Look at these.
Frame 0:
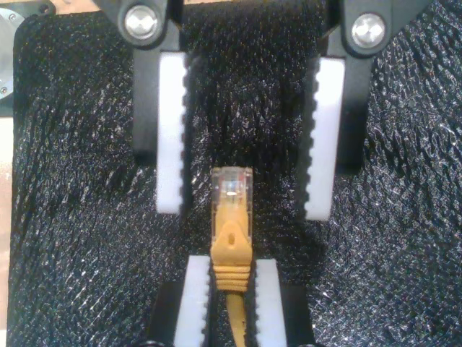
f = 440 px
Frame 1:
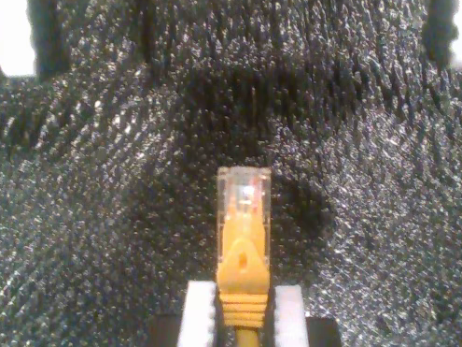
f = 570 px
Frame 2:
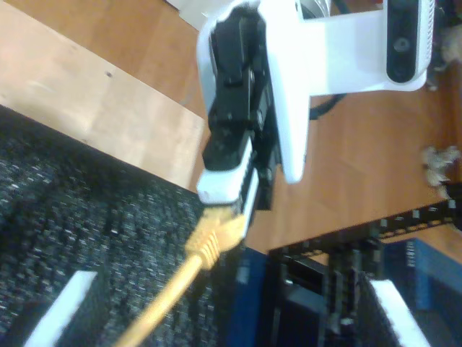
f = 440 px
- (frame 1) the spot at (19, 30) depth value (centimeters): 39.7
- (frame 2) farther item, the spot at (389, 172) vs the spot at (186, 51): spot at (389, 172)
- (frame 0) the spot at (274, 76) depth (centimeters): 41.1
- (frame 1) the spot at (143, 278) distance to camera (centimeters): 38.7
